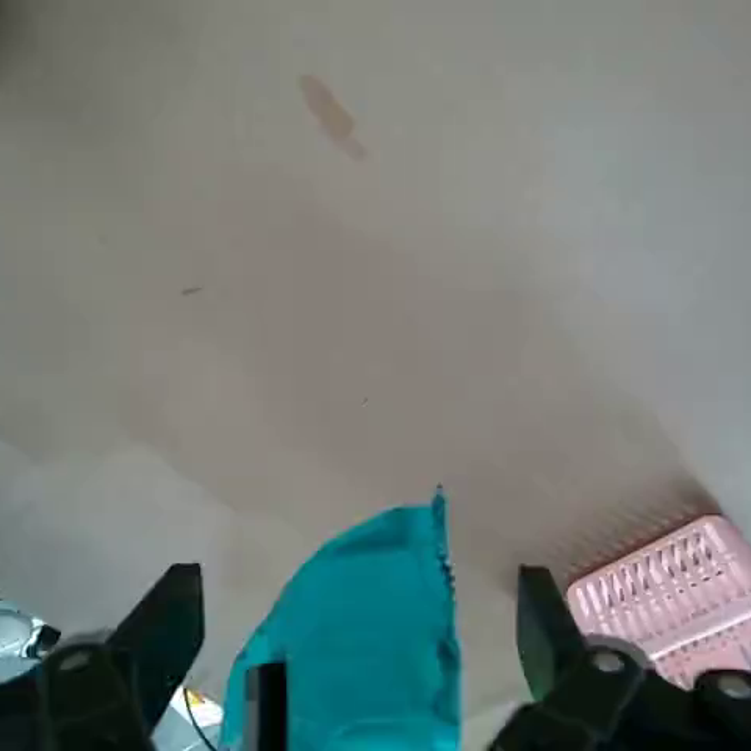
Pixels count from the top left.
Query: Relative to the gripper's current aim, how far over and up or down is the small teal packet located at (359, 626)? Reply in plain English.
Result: 0.2 centimetres to the left and 2.0 centimetres down in the gripper frame.
